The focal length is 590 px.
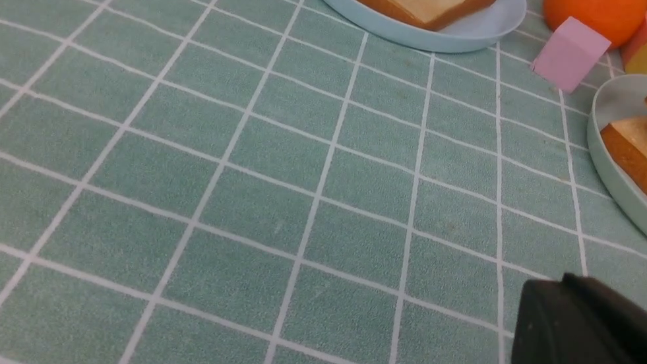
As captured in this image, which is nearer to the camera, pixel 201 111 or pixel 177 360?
pixel 177 360

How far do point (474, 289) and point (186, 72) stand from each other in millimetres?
179

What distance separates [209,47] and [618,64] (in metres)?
0.333

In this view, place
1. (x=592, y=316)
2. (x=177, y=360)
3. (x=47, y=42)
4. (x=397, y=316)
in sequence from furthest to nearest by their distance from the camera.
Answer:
(x=47, y=42)
(x=397, y=316)
(x=177, y=360)
(x=592, y=316)

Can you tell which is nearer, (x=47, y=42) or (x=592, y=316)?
(x=592, y=316)

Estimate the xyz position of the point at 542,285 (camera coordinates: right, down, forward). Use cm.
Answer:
(4.0, 1.9, 10.9)

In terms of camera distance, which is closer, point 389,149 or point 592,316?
point 592,316

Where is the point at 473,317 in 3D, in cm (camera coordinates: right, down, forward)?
(6.5, 5.9, 26.0)

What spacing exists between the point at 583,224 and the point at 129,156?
0.791 ft

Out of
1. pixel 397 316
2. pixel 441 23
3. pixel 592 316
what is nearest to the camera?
pixel 592 316

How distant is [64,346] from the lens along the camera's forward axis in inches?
7.76

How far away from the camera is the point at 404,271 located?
0.871 ft

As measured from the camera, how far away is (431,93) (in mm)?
370

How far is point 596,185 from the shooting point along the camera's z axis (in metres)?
0.359

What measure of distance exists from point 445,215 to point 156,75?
16.1cm

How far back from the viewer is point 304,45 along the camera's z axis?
0.361 metres

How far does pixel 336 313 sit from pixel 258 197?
0.064 metres

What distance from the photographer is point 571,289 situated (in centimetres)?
10.9

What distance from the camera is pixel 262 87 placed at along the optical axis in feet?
1.054

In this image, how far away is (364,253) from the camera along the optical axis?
0.868 feet

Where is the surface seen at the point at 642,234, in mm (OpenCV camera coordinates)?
(182, 30, 340)

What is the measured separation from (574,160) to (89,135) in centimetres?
27.9

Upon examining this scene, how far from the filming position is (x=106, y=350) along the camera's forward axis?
0.657 ft
